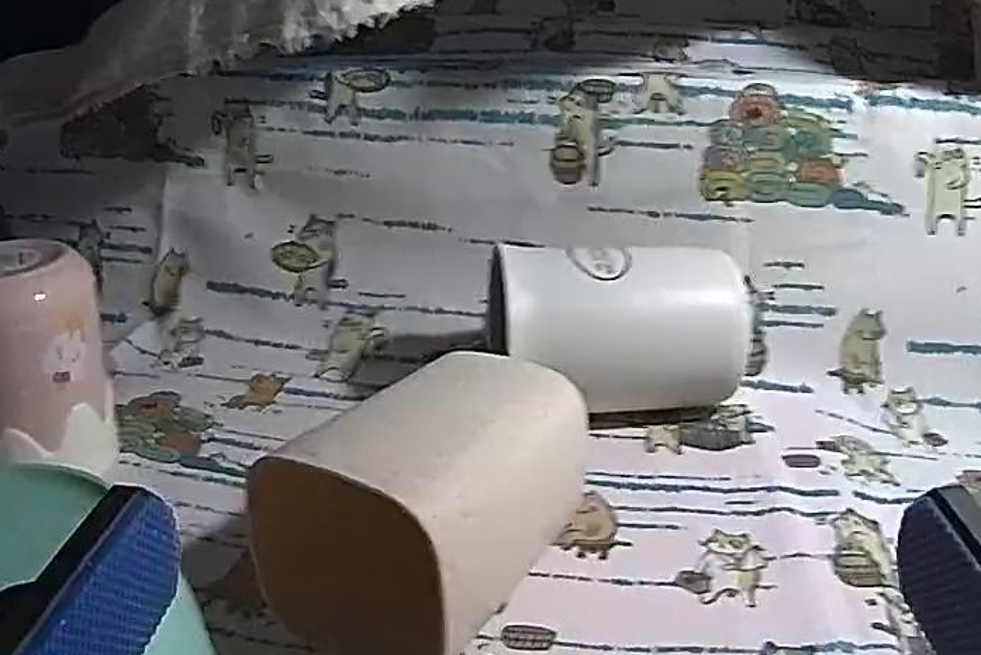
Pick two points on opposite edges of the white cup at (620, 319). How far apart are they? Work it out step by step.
Physical span ≈ 7.5 cm
Opposite edges: (619, 416), (621, 248)
Span in pixels = √((621 − 619)² + (416 − 248)²) = 168 px
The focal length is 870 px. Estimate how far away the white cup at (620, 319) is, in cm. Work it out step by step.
Depth = focal length × physical span ÷ span in pixels = 870 × 7.5 ÷ 168 = 38.8 cm
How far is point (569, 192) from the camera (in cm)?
45.5
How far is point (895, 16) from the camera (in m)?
0.55
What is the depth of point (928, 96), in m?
0.42
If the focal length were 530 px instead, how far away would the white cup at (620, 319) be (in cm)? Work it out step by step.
Depth = focal length × physical span ÷ span in pixels = 530 × 7.5 ÷ 168 = 23.7 cm
